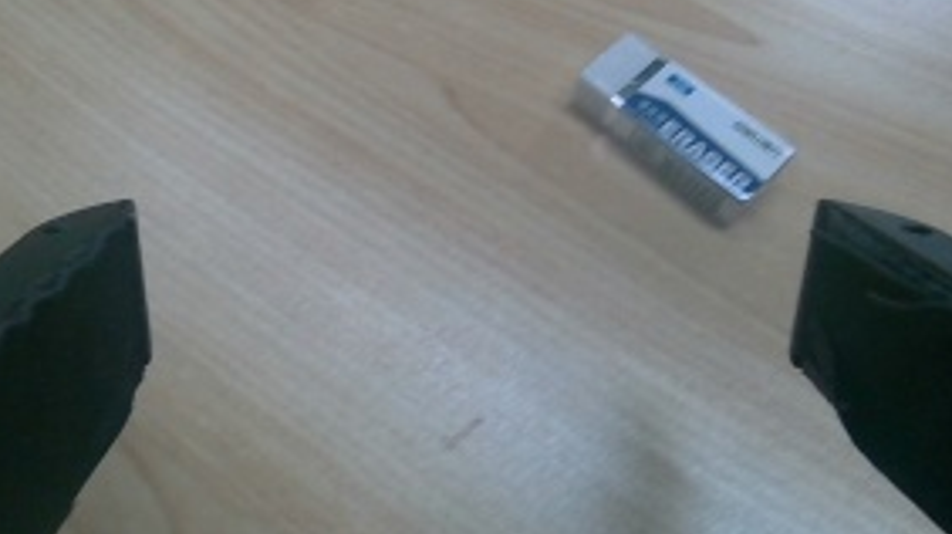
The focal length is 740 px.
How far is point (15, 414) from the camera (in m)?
0.065
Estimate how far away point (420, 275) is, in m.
0.146
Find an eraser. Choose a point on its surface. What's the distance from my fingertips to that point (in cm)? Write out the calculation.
Where the fingertips would meet: pixel (461, 231), depth ≈ 11.2 cm
Eraser: pixel (717, 153), depth ≈ 14.6 cm
Forward = object depth − fingertip depth = 14.6 − 11.2 = 3.4 cm
Right of the fingertips ≈ 5.4 cm
Down from the fingertips ≈ -1.3 cm
Straight-line distance = √(forward² + right² + down²) = √(3.4² + 5.4² + (-1.3)²) = 6.5 cm
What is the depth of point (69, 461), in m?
0.075
